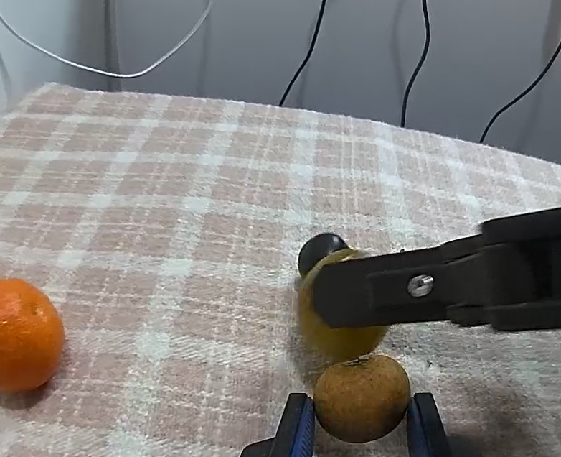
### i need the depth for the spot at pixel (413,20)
Its depth is about 16.1 inches.

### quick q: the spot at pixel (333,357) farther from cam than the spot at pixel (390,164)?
No

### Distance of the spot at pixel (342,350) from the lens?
About 5.1 inches.

